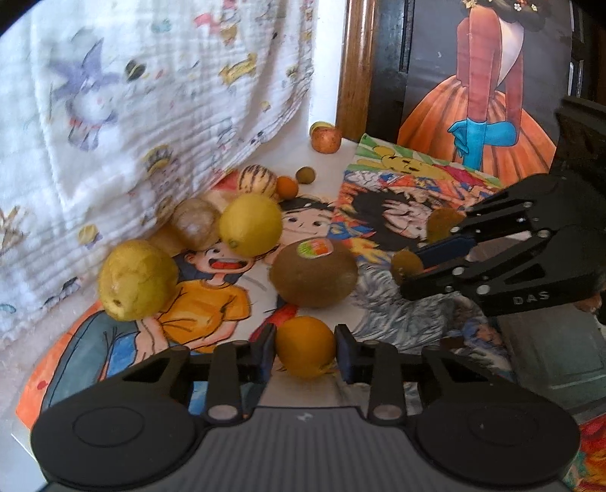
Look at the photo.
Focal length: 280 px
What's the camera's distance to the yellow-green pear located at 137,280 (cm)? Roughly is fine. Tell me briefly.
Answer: Approximately 15cm.
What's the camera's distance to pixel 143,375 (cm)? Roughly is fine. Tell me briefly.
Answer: Approximately 7cm.
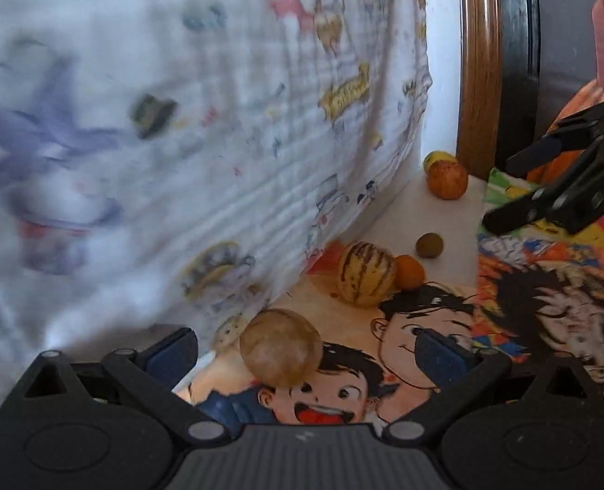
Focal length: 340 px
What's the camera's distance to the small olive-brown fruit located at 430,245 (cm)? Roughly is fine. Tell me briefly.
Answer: Approximately 33cm.
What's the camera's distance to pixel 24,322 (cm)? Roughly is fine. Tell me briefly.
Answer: Approximately 7cm.
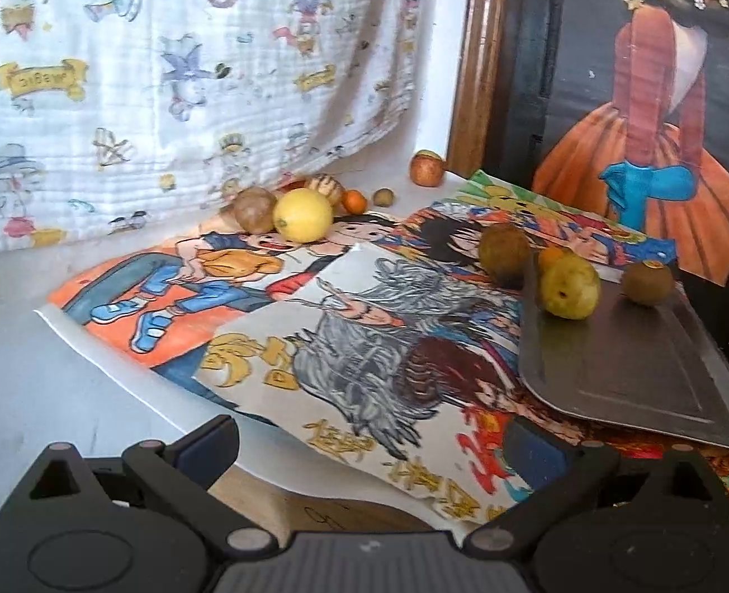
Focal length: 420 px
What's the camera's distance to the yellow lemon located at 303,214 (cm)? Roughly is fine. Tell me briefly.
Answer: Approximately 38cm.
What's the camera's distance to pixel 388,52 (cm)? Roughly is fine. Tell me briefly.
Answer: Approximately 53cm.
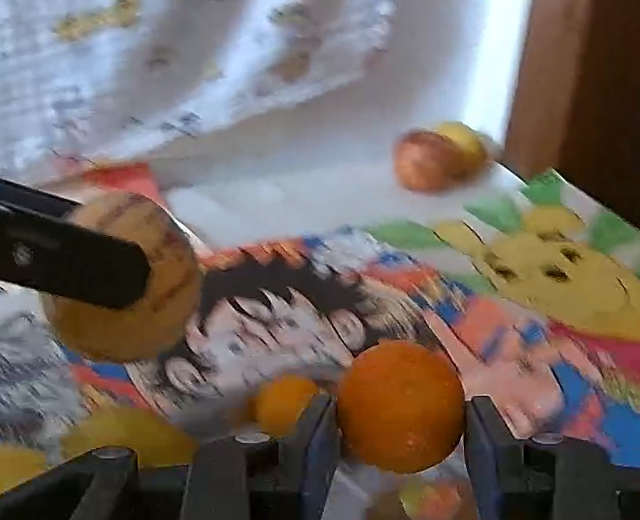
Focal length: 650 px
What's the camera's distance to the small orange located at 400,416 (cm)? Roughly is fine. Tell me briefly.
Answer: Approximately 14cm.
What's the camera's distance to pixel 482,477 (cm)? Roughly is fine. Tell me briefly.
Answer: Approximately 11cm.
